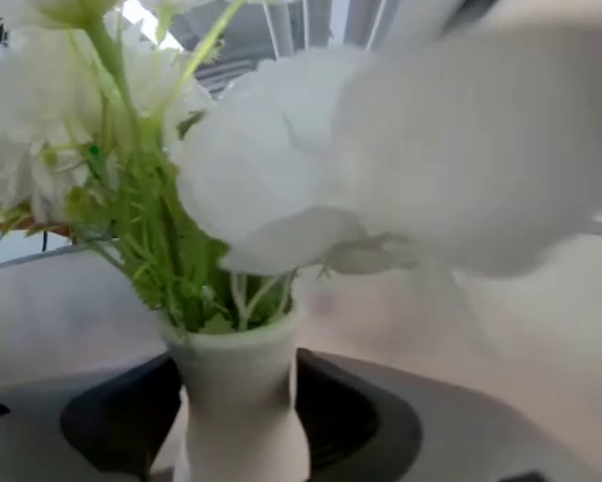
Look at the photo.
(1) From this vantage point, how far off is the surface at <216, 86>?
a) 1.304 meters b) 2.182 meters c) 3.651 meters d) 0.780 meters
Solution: b) 2.182 meters
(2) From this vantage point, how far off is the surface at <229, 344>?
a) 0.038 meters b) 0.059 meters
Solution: b) 0.059 meters
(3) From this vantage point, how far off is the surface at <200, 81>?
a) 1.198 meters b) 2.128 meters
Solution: b) 2.128 meters
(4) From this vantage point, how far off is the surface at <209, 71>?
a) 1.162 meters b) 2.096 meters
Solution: b) 2.096 meters
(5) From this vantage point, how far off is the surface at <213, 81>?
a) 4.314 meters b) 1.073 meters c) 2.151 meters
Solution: c) 2.151 meters
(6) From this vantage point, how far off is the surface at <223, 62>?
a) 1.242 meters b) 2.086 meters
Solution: b) 2.086 meters
